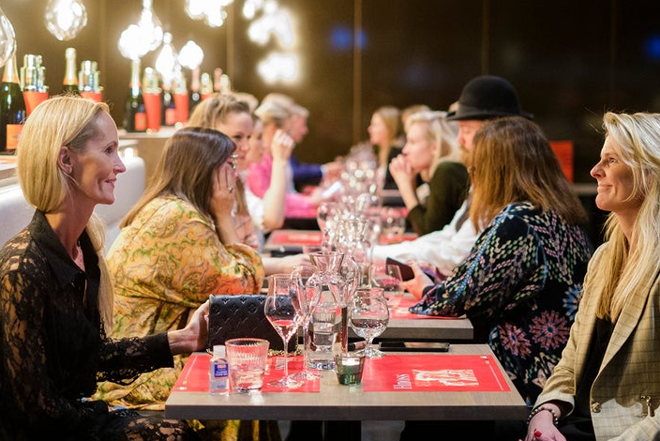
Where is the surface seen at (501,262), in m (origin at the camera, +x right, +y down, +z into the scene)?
(0.52, 0.13, 3.04)

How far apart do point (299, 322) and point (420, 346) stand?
414 mm

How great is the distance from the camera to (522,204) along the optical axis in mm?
3180

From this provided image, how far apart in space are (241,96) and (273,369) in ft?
9.12

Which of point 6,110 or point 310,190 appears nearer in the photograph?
point 6,110

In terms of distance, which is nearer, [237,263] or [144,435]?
[144,435]

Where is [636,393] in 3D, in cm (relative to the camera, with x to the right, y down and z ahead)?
(70, 39, 225)

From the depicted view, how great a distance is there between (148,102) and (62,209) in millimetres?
3813

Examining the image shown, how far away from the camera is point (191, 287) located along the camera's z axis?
304cm

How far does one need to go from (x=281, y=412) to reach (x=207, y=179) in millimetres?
1408

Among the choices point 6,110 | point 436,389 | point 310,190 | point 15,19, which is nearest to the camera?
point 436,389

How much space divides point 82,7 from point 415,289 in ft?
5.86

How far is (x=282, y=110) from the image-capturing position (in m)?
7.59

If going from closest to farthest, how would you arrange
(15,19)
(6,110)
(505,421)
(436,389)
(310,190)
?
(436,389)
(505,421)
(6,110)
(15,19)
(310,190)

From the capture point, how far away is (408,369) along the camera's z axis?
2.46 meters

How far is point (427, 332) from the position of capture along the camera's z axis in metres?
2.97

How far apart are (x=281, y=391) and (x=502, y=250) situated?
1.09m

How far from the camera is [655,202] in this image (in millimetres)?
2307

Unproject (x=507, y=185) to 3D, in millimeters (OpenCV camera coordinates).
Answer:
(589, -116, 3284)

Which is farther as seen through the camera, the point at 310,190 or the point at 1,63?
the point at 310,190

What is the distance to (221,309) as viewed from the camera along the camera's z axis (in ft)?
8.35

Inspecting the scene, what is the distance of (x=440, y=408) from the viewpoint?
213 centimetres

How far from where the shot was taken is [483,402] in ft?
7.06
